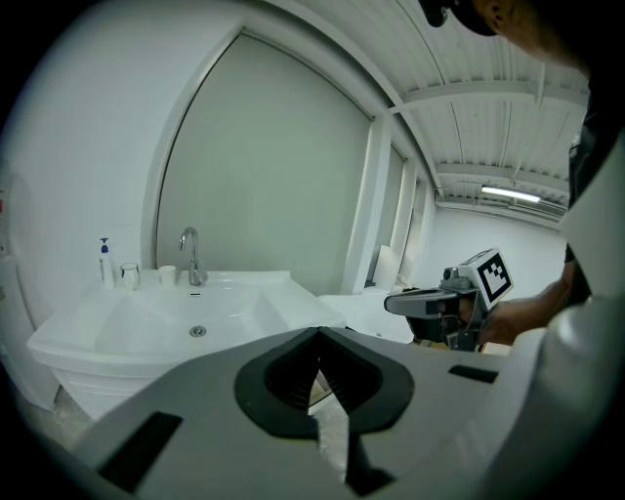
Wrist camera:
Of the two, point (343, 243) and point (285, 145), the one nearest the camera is point (285, 145).
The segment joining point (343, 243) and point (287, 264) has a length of 0.63 meters.
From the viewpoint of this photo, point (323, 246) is 1.30 meters away.
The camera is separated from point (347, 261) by 1.54 meters.
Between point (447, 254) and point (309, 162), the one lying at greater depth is point (447, 254).
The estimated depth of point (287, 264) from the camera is 1.10 meters.
